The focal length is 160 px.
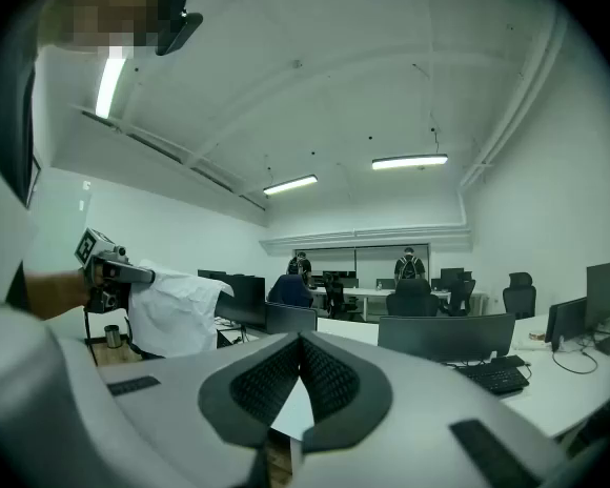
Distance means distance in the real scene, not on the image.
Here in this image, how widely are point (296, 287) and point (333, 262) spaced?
103.21 inches

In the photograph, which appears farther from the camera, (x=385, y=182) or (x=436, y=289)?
(x=385, y=182)

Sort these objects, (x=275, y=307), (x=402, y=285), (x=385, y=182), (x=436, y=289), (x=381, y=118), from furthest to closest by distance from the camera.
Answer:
(x=385, y=182) → (x=436, y=289) → (x=381, y=118) → (x=402, y=285) → (x=275, y=307)

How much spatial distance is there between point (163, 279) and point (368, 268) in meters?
4.201

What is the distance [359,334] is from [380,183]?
3.706m

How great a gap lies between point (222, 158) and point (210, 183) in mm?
720

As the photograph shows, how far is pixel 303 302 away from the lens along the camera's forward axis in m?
1.806

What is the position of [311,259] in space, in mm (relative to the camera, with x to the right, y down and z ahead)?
(202, 446, 4621)

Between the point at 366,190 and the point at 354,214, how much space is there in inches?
26.33

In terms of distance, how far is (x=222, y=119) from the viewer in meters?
2.035

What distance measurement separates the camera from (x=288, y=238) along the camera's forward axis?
4.077 meters

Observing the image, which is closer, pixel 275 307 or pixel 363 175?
pixel 275 307

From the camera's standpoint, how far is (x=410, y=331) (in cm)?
68.1

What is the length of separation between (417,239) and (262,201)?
4421 mm

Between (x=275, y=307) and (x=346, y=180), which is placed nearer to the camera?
(x=275, y=307)

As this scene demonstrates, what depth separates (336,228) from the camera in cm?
404.5

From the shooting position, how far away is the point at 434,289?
2843 millimetres

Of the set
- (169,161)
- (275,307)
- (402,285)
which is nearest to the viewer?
(275,307)

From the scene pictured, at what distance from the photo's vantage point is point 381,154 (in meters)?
2.793

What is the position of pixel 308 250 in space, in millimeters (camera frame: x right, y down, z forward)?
(111, 203, 4698)

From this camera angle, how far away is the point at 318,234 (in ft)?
12.152

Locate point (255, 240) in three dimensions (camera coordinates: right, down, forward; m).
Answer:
(-1.434, -0.113, 4.445)

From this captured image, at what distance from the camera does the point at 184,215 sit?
276.0cm
